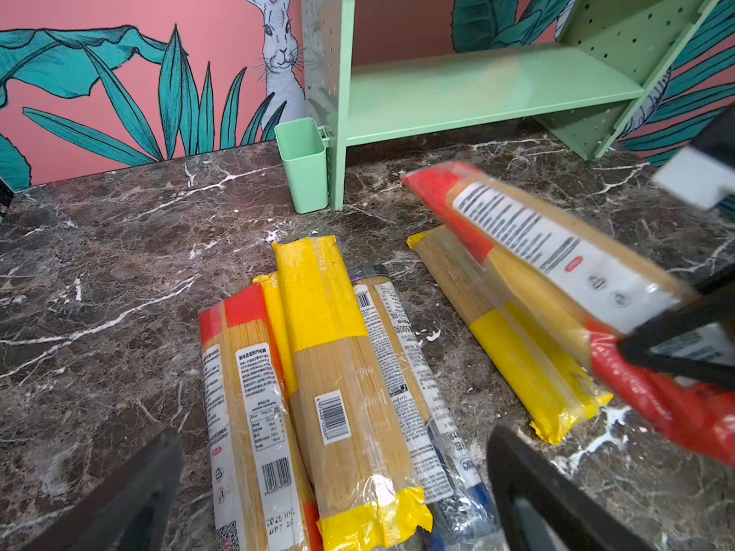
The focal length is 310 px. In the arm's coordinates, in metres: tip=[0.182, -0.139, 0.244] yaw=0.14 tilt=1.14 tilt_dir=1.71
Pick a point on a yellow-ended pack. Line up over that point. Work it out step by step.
Yellow-ended pack: pixel (511, 343)
Where the gripper would land: (325, 498)
Offset right in the image ≈ 0.203 m
Offset up in the image ≈ 0.130 m
Image right, in the arm's axes = (cos(yaw), sin(yaw)) = (cos(0.14), sin(0.14)) = (0.990, 0.140)
Image up, in the arm's axes = (-sin(yaw), cos(yaw)) = (-0.140, 0.990)
Move = offset right × image right + offset up × image up = 0.203 × (0.990, 0.140) + 0.130 × (-0.140, 0.990) = (0.183, 0.157) m
New position = tip + move = (0.182, -0.139) + (0.183, 0.157) = (0.365, 0.018) m
Distance to move = √(0.183² + 0.157²) = 0.241 m
Lined up before the move (within 0.02 m)? 0.241 ≥ 0.02, so no
